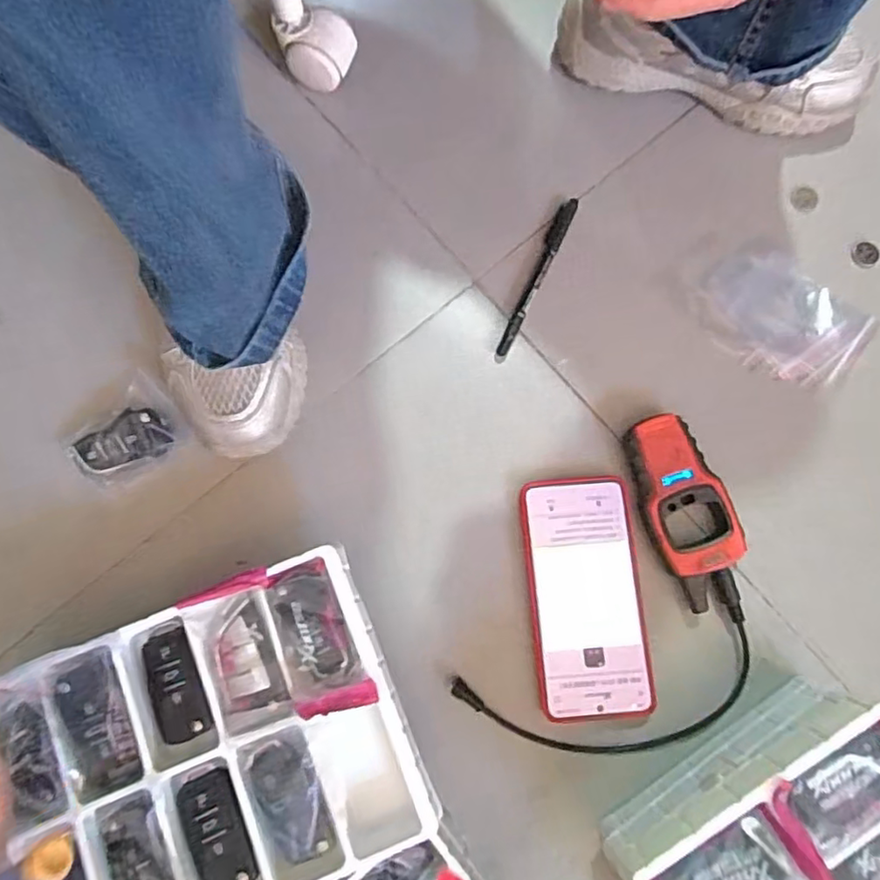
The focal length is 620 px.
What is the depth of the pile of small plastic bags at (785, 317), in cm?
48.4
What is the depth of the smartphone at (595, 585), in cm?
43.9
